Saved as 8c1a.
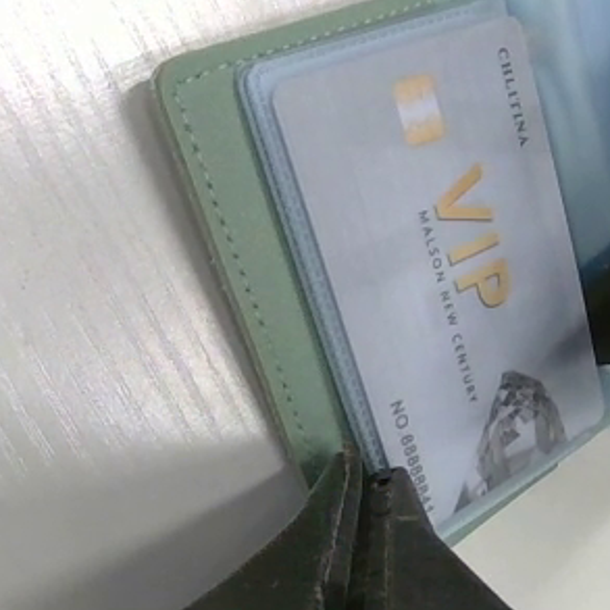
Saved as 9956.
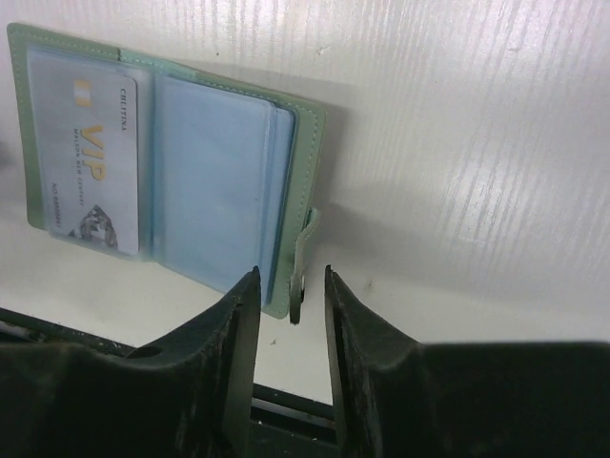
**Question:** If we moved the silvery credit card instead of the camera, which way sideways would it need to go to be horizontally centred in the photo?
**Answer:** right

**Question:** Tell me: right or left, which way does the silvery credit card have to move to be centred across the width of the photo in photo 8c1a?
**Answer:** left

